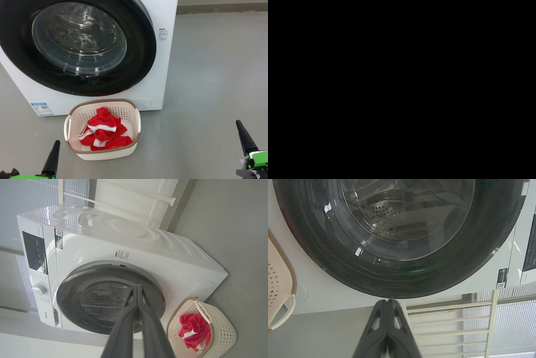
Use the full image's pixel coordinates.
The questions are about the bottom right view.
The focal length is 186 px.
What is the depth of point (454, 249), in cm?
41.9
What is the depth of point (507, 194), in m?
0.34
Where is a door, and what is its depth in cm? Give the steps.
Position in the image: (308, 234)
Edge pixels: (285, 218), (516, 218)
Span in pixels = 516 − 285 = 231 px
Physical span ≈ 47.3 cm
Distance = focal length × physical span ÷ span in pixels = 186 × 47.3 ÷ 231 = 38.1 cm
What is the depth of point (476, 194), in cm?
36.3
